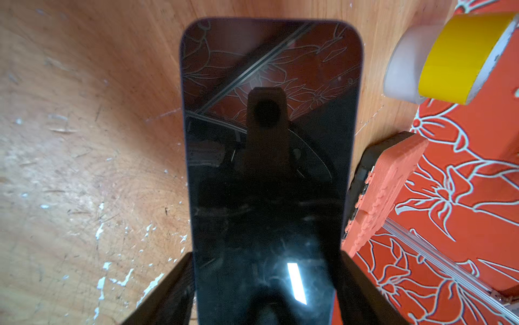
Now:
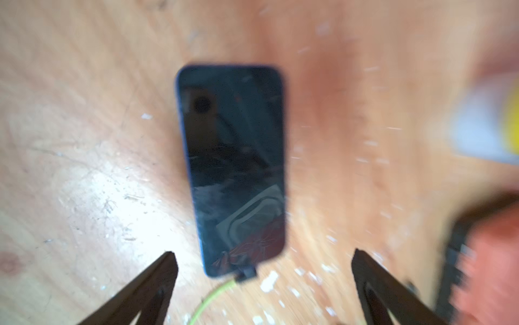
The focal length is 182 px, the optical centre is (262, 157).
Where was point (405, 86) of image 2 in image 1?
[369, 14]
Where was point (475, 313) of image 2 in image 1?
[367, 210]
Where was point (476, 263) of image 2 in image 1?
[376, 176]
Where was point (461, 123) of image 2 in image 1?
[395, 64]
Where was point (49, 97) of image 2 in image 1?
out of view
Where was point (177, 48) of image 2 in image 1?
out of view
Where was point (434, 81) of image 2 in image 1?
[387, 18]
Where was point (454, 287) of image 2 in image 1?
[359, 195]
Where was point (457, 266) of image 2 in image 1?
[364, 181]
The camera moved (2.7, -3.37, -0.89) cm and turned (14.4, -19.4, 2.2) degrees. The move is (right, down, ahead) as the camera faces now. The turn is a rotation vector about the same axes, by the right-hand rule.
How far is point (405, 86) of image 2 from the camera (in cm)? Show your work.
In image 1: (369, 14)
Lens distortion: small, but non-square pixels can throw off triangulation
Estimated depth ~ 18.3 cm
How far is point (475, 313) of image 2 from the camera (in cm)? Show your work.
In image 1: (367, 210)
Lens distortion: small, but non-square pixels can throw off triangulation
Estimated depth ~ 23.7 cm
